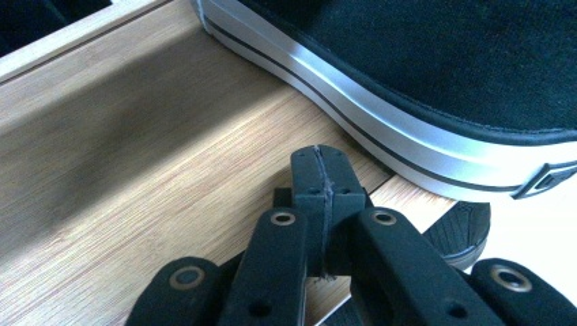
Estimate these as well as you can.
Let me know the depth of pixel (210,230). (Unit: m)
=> I'd say 0.112 metres.
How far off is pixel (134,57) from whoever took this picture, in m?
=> Somewhere near 0.171 metres.
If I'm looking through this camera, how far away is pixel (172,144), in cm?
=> Roughly 13.6 centimetres from the viewpoint.
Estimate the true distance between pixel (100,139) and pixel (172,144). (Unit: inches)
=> Straight line: 1.6 inches.
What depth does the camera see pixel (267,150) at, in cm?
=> Roughly 12.8 centimetres.
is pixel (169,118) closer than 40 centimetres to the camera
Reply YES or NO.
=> YES
